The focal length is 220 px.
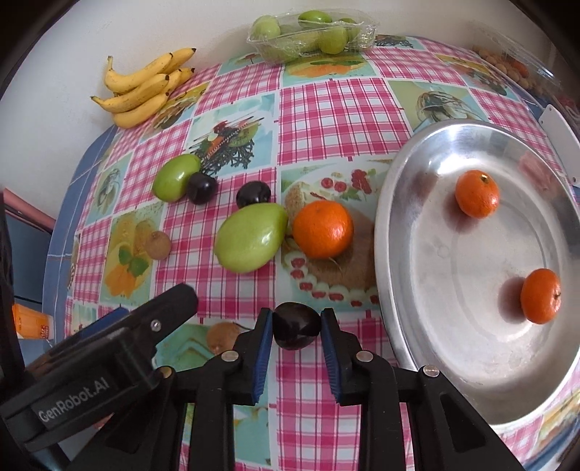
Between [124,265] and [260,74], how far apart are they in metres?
0.31

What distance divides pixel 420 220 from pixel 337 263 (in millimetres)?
67

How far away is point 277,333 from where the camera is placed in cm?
11.5

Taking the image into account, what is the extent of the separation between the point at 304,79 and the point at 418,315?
275 millimetres

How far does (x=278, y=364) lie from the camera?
13.8 cm

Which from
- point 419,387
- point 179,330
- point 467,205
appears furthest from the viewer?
point 179,330

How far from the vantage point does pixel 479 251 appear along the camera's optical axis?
0.400 ft

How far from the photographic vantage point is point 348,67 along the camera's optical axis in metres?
0.20

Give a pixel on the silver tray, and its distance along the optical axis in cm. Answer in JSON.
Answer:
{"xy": [452, 152], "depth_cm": 13.0}

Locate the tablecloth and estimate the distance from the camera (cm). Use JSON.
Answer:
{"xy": [326, 105], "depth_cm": 18.8}

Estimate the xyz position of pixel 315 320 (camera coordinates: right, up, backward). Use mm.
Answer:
(11, -34, -115)

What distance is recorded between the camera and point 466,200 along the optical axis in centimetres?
11.7

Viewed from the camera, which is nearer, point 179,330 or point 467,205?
point 467,205

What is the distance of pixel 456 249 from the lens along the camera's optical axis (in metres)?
0.13

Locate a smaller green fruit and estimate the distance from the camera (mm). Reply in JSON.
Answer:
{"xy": [175, 182], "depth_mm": 177}

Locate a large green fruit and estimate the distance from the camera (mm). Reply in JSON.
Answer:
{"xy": [250, 237], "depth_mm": 132}

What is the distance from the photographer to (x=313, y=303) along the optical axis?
144 millimetres

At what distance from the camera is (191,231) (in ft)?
0.61

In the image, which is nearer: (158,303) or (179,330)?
(158,303)

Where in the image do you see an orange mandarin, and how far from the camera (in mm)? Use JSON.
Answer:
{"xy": [322, 229], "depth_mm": 124}

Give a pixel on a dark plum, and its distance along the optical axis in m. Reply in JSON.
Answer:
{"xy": [296, 330], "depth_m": 0.111}

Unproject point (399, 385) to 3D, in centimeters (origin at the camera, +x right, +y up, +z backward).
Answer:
(3.9, -4.8, -6.5)

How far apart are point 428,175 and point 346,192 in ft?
0.21
